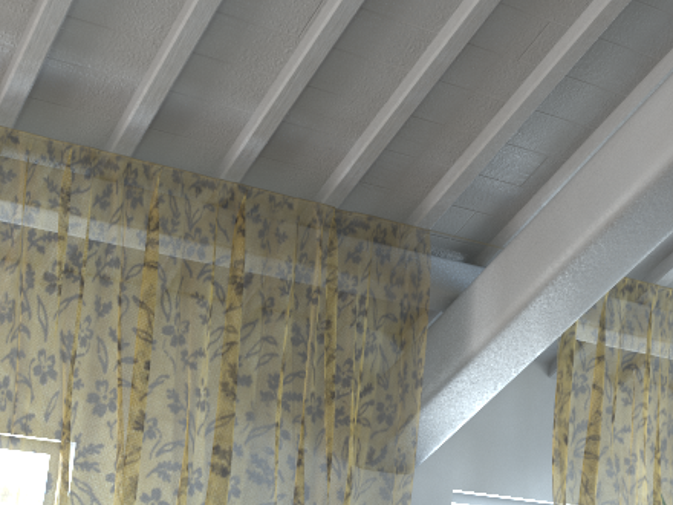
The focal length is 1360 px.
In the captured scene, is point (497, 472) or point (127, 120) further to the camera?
point (497, 472)

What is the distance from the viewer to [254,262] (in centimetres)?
1077

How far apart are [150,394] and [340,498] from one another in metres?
1.66

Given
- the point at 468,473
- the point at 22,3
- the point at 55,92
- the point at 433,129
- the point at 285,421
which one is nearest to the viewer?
the point at 22,3

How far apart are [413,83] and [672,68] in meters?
0.96

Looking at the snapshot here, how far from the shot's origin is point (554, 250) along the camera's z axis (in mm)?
5067

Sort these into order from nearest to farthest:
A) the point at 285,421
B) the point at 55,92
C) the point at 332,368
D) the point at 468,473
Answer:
the point at 55,92 < the point at 468,473 < the point at 285,421 < the point at 332,368

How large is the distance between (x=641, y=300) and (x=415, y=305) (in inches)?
97.3

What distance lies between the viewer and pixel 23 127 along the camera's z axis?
16.3 feet

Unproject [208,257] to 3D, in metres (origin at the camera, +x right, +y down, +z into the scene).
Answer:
(-0.97, 0.05, 10.54)

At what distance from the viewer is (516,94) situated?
199 inches

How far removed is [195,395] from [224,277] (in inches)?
40.3

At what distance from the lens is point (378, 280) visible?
10930mm

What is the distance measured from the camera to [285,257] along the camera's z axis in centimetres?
1073

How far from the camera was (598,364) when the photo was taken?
53.5ft

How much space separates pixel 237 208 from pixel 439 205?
545cm

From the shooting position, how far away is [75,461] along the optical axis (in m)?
10.2

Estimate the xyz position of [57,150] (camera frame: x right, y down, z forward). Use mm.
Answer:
(-2107, -764, 10618)

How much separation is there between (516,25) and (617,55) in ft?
1.45

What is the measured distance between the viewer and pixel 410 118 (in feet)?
16.8

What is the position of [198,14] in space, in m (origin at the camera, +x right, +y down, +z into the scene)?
(-0.44, -0.77, 4.53)

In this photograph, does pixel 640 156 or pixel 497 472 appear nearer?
pixel 640 156

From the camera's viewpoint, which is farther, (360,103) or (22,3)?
(360,103)
